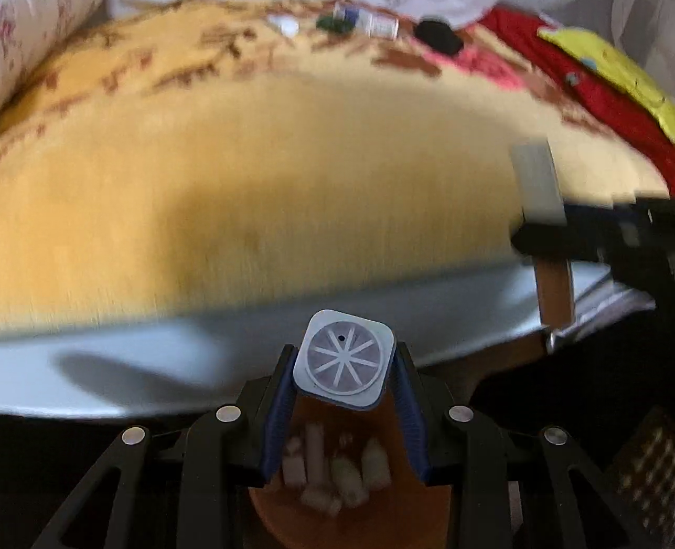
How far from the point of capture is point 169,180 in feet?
0.441

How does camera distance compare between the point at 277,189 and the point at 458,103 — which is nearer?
the point at 277,189

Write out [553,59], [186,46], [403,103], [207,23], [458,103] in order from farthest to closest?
[553,59] → [207,23] → [186,46] → [458,103] → [403,103]

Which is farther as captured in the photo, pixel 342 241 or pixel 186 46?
pixel 186 46

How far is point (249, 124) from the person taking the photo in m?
0.162

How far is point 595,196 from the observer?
0.196 metres

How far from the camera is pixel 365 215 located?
0.505 ft

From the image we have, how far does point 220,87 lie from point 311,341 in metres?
0.205

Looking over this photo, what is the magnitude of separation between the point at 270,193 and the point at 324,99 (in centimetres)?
9.0

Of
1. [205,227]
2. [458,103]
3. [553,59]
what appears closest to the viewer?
[205,227]

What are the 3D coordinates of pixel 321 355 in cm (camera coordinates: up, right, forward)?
(-2.6, -0.5, 10.3)

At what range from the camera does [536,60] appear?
1.562ft

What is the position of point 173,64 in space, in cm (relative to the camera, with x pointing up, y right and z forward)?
(21.1, -16.7, 24.4)

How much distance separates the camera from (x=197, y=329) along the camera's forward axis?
0.239 metres

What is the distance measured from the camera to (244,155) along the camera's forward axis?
5.80 inches

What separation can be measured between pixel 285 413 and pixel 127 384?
13.36 inches

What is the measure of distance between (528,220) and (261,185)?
116mm

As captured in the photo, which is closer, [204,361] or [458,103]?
[458,103]

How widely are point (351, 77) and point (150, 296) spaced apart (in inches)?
10.48

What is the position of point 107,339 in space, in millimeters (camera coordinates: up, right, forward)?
(-53, -192, 216)

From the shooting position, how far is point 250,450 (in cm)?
6.7

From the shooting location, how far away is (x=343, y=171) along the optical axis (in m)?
0.152

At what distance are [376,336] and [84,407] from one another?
1.692 feet
